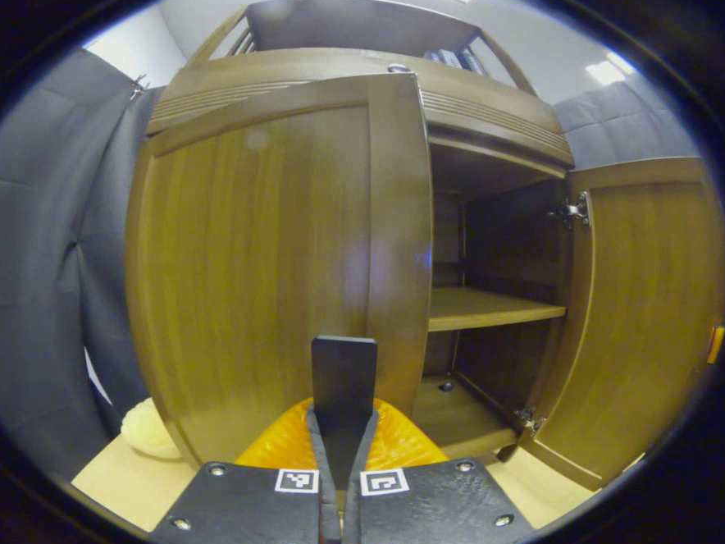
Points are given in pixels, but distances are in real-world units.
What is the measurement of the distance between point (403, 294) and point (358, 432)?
78mm

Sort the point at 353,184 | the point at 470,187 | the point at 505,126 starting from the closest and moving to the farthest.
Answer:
the point at 353,184, the point at 505,126, the point at 470,187

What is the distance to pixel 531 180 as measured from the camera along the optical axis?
26.3 cm

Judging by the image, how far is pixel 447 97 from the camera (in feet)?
0.569

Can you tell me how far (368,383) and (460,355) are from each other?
48.6 centimetres

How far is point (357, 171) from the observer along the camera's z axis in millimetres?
124

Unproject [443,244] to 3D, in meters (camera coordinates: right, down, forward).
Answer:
(0.163, -0.062, 0.506)

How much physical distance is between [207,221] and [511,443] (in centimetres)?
45.7

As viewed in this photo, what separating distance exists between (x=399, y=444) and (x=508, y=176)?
1.050 feet

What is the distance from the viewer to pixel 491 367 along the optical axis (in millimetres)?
387

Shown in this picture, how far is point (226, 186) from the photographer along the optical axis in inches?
5.42

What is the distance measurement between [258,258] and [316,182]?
58 millimetres

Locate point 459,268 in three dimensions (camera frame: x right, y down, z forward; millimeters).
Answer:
(201, -8, 514)

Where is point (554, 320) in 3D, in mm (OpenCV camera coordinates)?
(236, 64, 252)

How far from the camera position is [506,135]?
187 millimetres

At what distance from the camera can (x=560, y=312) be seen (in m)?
0.228

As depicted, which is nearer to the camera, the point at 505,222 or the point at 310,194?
the point at 310,194

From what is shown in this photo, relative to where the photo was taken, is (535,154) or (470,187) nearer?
(535,154)

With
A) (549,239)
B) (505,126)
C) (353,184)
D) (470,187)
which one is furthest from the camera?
(470,187)

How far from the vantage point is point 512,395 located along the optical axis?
1.024 feet

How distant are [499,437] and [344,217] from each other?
0.394 m

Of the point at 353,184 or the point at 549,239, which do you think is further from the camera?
the point at 549,239

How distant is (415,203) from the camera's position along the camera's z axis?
118 mm
